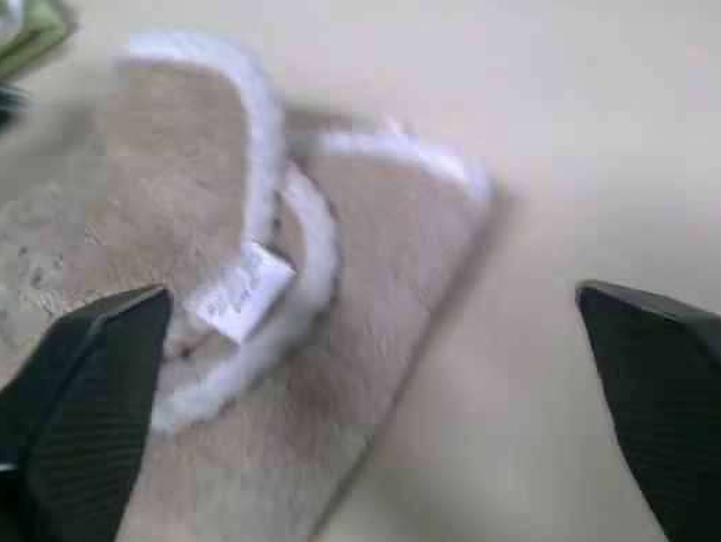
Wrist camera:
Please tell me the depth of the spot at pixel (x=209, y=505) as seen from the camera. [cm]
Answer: The depth of the spot at pixel (x=209, y=505) is 13.0 cm.
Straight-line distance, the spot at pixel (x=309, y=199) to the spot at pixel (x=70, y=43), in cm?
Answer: The distance separating the spot at pixel (x=309, y=199) and the spot at pixel (x=70, y=43) is roughly 29.6 cm.
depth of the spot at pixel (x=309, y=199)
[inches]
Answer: From the lens, the spot at pixel (x=309, y=199) is about 6.2 in away.
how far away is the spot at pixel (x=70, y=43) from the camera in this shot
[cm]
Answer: The estimated depth of the spot at pixel (x=70, y=43) from the camera is 35.2 cm.
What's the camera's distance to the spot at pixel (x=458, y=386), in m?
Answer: The camera is separated from the spot at pixel (x=458, y=386) by 0.133 m.
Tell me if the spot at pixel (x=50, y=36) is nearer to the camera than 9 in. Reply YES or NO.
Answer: NO
